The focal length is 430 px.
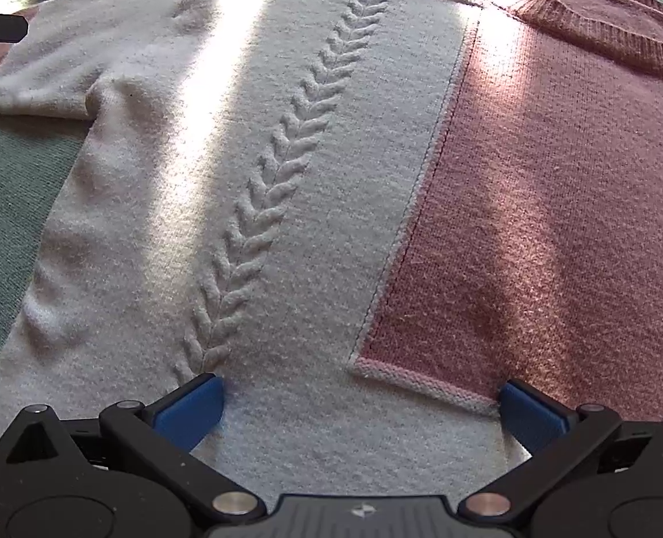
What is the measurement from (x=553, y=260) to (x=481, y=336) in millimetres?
41

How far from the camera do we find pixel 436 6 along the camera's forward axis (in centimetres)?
19.7

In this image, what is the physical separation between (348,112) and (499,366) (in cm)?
11.8

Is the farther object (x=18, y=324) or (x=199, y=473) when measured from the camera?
(x=18, y=324)

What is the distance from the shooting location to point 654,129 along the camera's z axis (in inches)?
6.22

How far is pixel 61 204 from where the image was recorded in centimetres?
16.8

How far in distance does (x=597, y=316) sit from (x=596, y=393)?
0.094ft

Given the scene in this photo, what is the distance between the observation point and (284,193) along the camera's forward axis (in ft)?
0.536

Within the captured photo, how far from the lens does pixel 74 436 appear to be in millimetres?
77

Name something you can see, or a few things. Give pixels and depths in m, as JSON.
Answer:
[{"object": "ribbed collar", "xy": [608, 30], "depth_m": 0.174}]

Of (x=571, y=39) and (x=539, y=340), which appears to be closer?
(x=539, y=340)

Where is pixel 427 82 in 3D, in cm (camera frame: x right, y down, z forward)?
(4.1, -8.3, 17.5)

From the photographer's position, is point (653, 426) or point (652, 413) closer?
point (653, 426)

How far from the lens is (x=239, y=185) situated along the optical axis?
16.7cm

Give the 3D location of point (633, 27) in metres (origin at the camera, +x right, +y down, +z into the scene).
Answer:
(0.183, -0.154, 0.186)

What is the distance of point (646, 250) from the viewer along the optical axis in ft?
0.464

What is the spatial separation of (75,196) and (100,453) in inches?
5.25

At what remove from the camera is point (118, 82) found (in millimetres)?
177
